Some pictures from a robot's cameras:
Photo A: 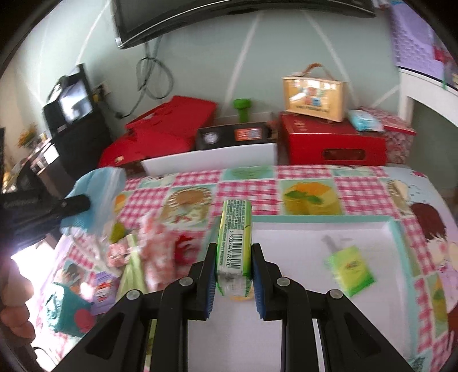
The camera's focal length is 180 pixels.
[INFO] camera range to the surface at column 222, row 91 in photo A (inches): 23.4
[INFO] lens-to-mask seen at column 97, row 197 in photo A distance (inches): 5.6
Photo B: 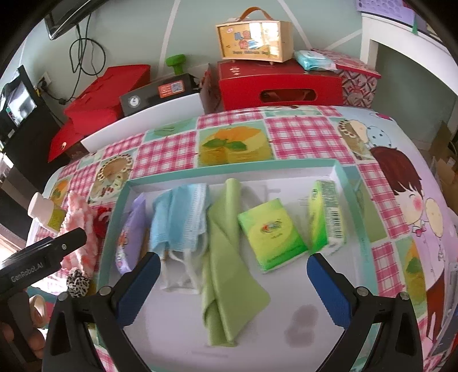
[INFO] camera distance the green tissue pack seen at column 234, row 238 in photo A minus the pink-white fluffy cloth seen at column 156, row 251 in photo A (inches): -4.5
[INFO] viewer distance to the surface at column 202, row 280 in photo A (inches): 3.1
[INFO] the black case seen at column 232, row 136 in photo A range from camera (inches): 16.6
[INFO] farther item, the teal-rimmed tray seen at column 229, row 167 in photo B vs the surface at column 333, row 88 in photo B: surface at column 333, row 88 in photo B
